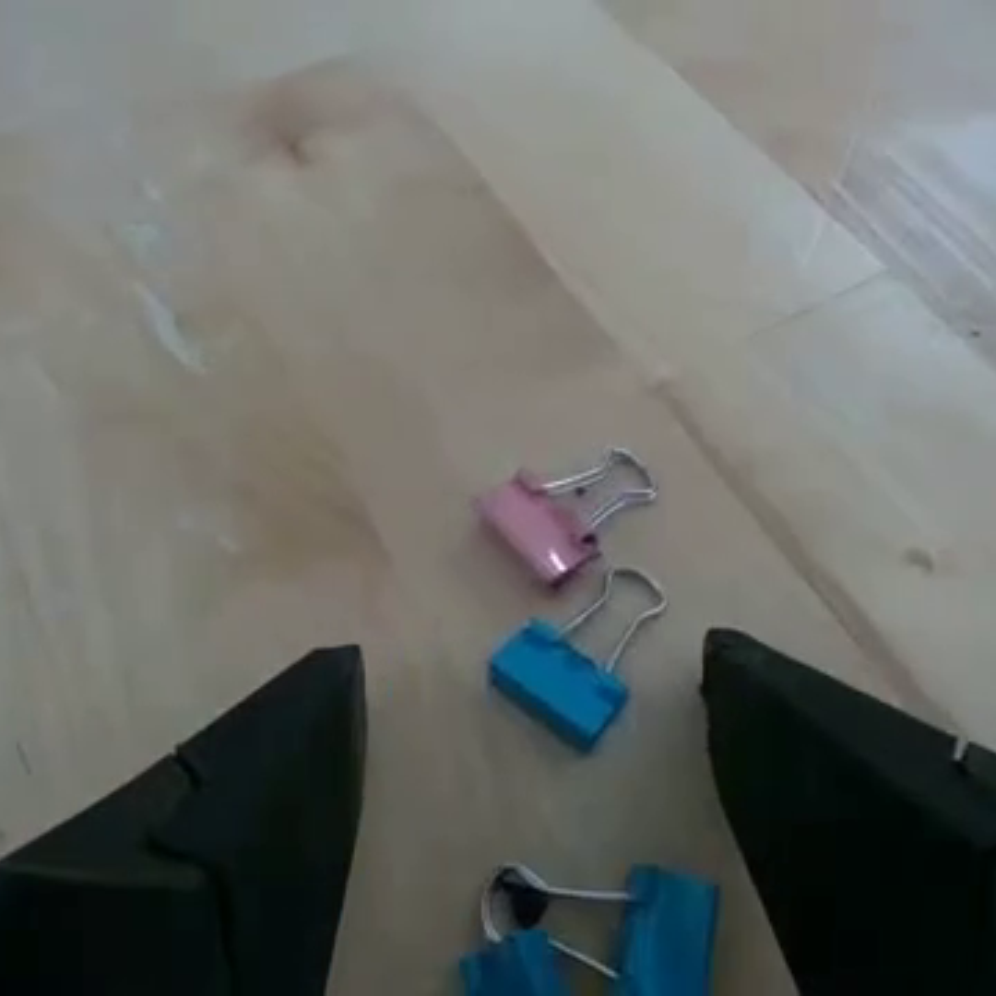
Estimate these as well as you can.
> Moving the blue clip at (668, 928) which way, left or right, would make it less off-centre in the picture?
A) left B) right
A)
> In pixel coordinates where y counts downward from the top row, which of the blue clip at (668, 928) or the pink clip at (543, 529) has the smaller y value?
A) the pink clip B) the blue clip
A)
